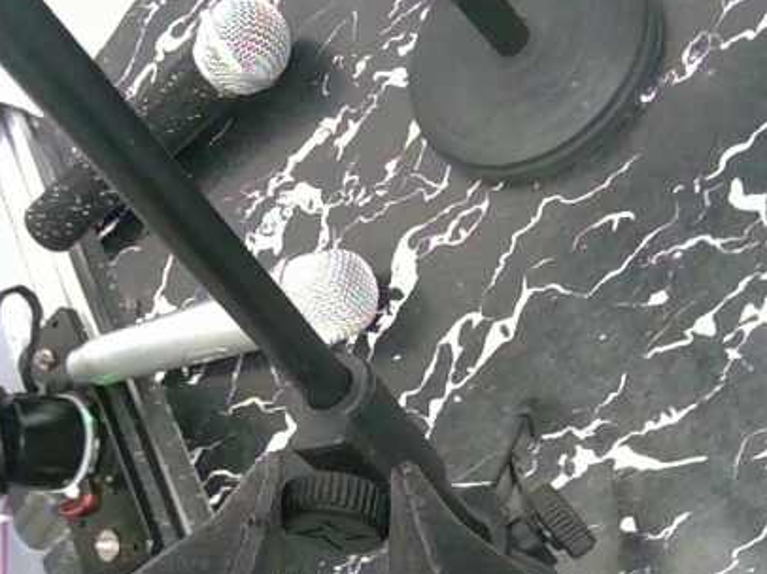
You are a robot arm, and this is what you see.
Pulling the black microphone toward the side edge of the photo it's closest to: right or left?
a. left b. right

a. left

If this photo were printed and then turned round through a full circle, which side would the round-based stand at x=520, y=118 be on, left or right?
a. right b. left

a. right

Of the two upright gridlines in a rule-of-thirds overlay, which one, right or left, is more distant from the black microphone?
a. right b. left

a. right

